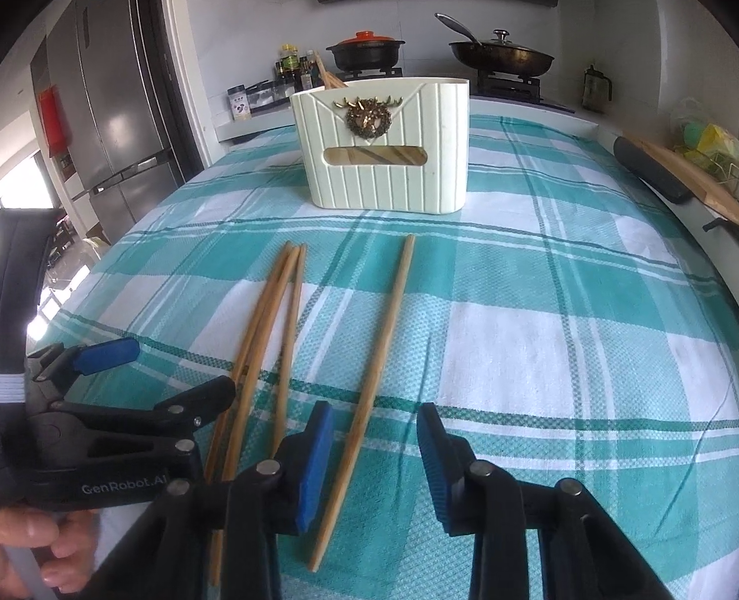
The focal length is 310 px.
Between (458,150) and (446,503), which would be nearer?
(446,503)

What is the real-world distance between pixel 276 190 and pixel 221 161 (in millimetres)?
351

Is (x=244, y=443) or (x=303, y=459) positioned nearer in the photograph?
(x=303, y=459)

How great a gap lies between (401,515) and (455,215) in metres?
0.25

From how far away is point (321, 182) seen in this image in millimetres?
287

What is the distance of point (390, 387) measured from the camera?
153mm

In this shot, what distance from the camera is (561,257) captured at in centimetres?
21.6

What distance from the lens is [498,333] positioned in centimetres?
17.0

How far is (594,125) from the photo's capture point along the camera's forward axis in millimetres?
475

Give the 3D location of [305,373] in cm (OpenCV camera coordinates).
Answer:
(-3.6, 4.1, 16.6)

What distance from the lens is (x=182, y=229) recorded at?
343 millimetres

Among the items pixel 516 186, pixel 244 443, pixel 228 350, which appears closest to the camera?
pixel 244 443

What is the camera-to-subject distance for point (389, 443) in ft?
0.43

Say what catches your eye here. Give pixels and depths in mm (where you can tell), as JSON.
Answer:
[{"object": "tablecloth", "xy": [553, 333], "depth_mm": 165}, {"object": "cutting board", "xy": [697, 179]}, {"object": "cream ribbed holder", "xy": [384, 149], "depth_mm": 244}, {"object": "fridge", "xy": [115, 100]}, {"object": "pan", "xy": [500, 55]}, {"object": "black pot", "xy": [366, 50]}]

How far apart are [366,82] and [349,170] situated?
0.14 m

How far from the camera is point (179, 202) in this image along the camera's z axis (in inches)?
16.73

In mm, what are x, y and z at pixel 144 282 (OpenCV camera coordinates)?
(-245, -25, 267)

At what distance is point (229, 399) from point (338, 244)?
0.15 metres
